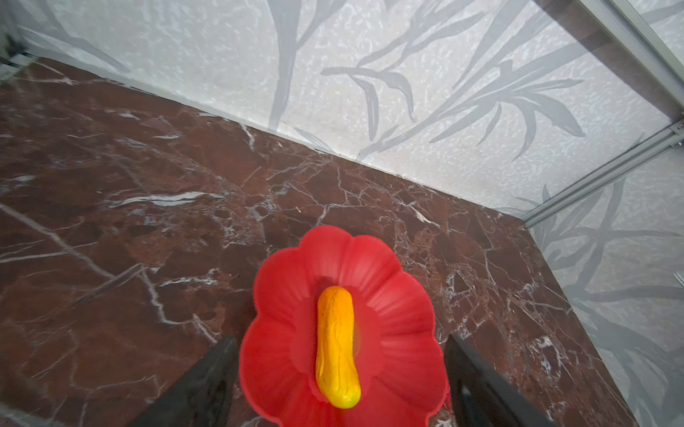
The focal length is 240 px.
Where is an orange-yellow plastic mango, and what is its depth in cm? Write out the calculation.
Location: (336, 368)
Edge pixels: (317, 349), (352, 346)
Size in pixels = sqrt((352 - 317)**2 + (349 - 346)**2) = 35 px
Physical size ~ 4.0 cm
Distance = focal length * physical size / size in pixels = 240 * 4.0 / 35 = 27.4 cm
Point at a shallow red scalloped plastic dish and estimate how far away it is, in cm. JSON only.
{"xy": [400, 365], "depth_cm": 31.4}
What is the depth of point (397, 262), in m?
0.359
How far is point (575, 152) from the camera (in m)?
0.595
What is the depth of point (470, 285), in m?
0.483
